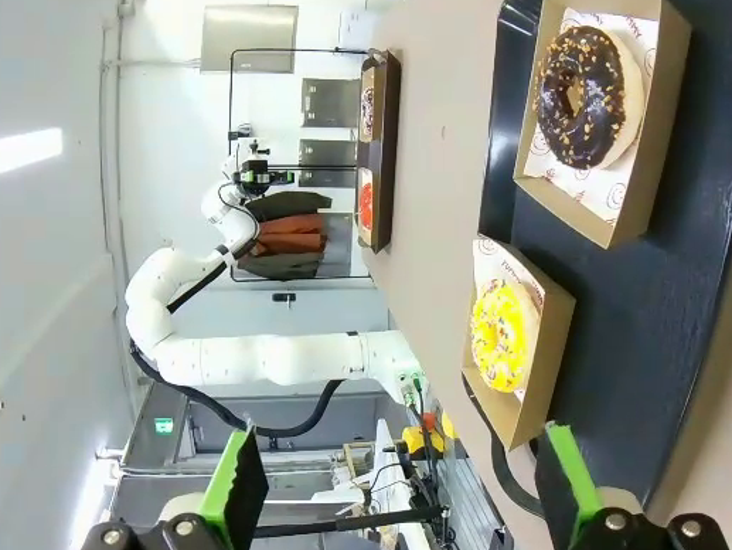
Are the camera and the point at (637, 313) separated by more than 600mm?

no

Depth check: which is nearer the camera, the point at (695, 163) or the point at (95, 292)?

the point at (695, 163)

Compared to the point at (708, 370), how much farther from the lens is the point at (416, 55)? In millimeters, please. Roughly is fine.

approx. 547mm

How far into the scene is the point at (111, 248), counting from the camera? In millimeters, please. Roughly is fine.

approx. 4068mm

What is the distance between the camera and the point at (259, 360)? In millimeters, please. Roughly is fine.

approx. 1111mm

